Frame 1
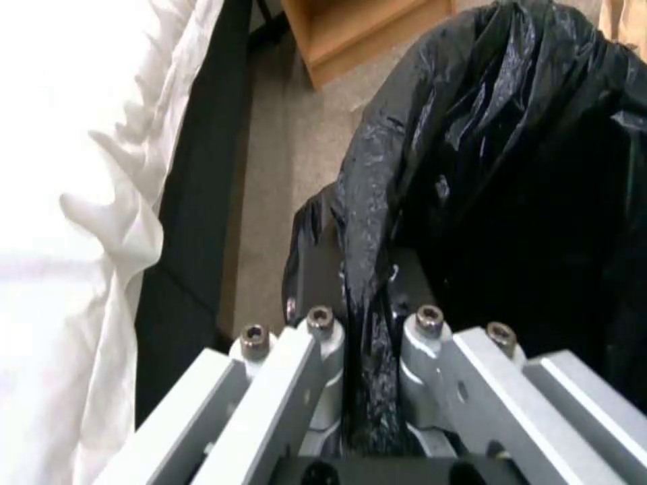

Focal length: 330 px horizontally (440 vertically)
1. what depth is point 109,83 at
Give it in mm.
It's 288 mm away.
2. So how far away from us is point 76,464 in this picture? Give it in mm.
It's about 184 mm away.
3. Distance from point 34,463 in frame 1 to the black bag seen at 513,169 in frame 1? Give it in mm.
Estimated: 254 mm.
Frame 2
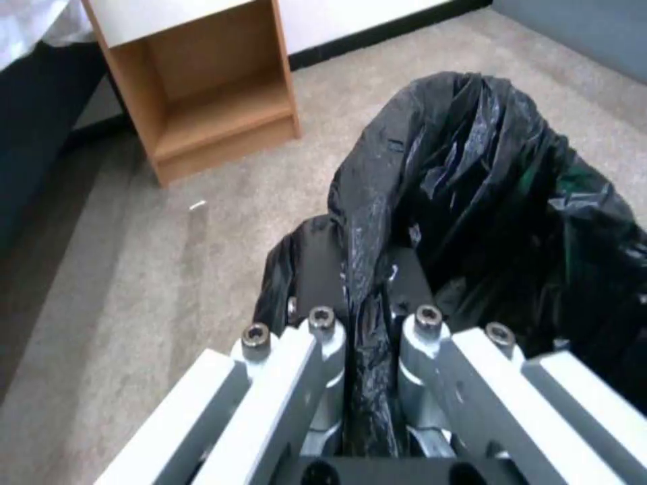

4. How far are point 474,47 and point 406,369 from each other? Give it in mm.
I'd say 1226 mm.
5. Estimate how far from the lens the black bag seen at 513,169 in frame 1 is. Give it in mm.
The camera is 146 mm from the black bag seen at 513,169 in frame 1.
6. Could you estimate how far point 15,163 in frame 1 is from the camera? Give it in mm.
194 mm from the camera.
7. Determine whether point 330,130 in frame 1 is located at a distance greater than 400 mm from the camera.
Yes
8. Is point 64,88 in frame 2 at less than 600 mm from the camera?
No
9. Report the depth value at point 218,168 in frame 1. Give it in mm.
Approximately 554 mm.
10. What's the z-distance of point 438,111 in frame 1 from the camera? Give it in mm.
Roughly 124 mm from the viewpoint.
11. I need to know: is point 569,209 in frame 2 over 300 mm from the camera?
No
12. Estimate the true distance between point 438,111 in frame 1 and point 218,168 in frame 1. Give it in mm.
It's about 484 mm.
